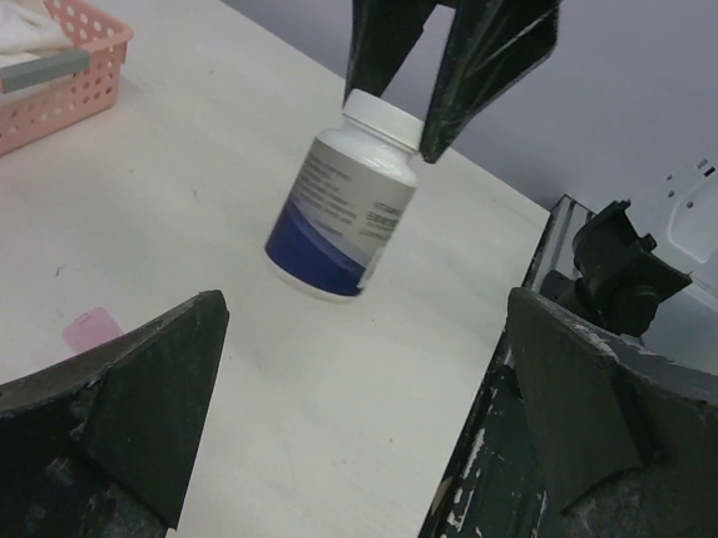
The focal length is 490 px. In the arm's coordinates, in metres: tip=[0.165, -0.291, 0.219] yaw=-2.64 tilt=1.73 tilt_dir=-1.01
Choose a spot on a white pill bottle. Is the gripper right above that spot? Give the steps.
White pill bottle: pixel (355, 186)
Where the gripper would land: (238, 531)
Offset right in the picture ≈ -0.003 m
Offset up in the picture ≈ 0.061 m
Picture right, in the arm's axes = (cos(yaw), sin(yaw)) = (cos(-2.64), sin(-2.64)) = (-0.877, -0.481)
Picture up, in the arm's axes = (-sin(yaw), cos(yaw)) = (0.481, -0.877)
Move = offset right · picture right + offset up · picture up = -0.003 · (-0.877, -0.481) + 0.061 · (0.481, -0.877) = (0.032, -0.052) m
Target = tip + move = (0.165, -0.291) + (0.032, -0.052) = (0.197, -0.343) m
Distance to move = √(0.032² + (-0.052)²) = 0.061 m
Lined up (within 0.02 m)? 0.061 ≥ 0.02, so no
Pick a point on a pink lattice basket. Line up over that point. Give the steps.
Pink lattice basket: pixel (73, 83)
Where the gripper would land: (238, 531)
Offset right in the picture ≈ -0.216 m
Offset up in the picture ≈ 0.307 m
Picture right, in the arm's axes = (cos(yaw), sin(yaw)) = (cos(-2.64), sin(-2.64)) = (-0.877, -0.481)
Picture up, in the arm's axes = (-sin(yaw), cos(yaw)) = (0.481, -0.877)
Move = offset right · picture right + offset up · picture up = -0.216 · (-0.877, -0.481) + 0.307 · (0.481, -0.877) = (0.337, -0.165) m
Target = tip + move = (0.165, -0.291) + (0.337, -0.165) = (0.502, -0.456) m
Distance to move = √(0.337² + (-0.165)²) = 0.375 m
Lined up to begin with (within 0.02 m)? 0.375 ≥ 0.02, so no
